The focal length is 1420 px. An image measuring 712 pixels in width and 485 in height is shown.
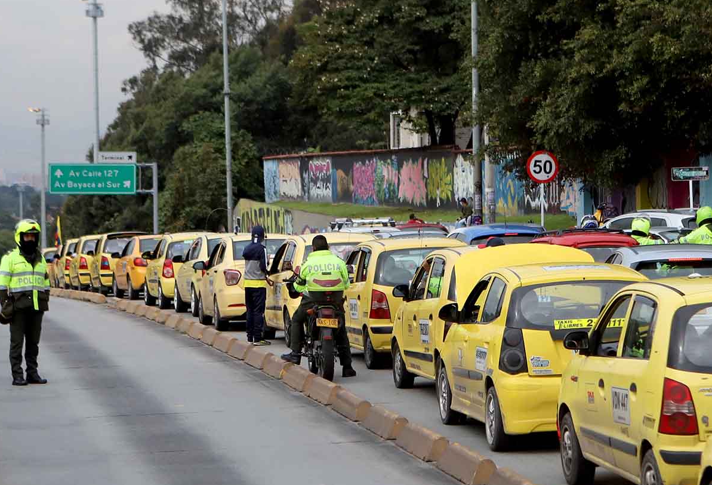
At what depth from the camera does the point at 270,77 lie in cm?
7589

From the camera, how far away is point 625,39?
32.4 meters

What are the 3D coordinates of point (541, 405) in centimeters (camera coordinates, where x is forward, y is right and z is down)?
(1079, 140, 124)

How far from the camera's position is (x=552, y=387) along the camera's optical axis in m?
10.7

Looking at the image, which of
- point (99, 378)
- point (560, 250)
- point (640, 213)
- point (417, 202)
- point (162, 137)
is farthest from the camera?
point (162, 137)

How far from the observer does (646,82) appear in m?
32.1

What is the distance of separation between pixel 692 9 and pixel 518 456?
2124 cm

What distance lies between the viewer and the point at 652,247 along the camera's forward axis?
1458 centimetres

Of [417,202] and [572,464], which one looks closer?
[572,464]

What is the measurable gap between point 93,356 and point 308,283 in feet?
19.0

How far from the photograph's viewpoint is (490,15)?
3884 cm

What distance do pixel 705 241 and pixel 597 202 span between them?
24.9 metres

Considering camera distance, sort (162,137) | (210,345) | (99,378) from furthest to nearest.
1. (162,137)
2. (210,345)
3. (99,378)

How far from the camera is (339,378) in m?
16.8

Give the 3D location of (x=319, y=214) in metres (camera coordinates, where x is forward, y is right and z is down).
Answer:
(57.64, -1.48, -1.15)

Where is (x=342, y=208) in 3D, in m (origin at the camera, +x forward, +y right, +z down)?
(58.97, -0.57, -1.40)

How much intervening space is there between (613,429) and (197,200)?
5959 cm

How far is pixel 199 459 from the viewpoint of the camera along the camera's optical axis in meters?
11.4

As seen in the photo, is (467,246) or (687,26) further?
(687,26)

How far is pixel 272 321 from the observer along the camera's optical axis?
71.3 ft

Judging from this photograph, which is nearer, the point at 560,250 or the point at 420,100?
the point at 560,250

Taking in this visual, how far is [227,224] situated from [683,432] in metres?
54.2

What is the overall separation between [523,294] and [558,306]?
294mm
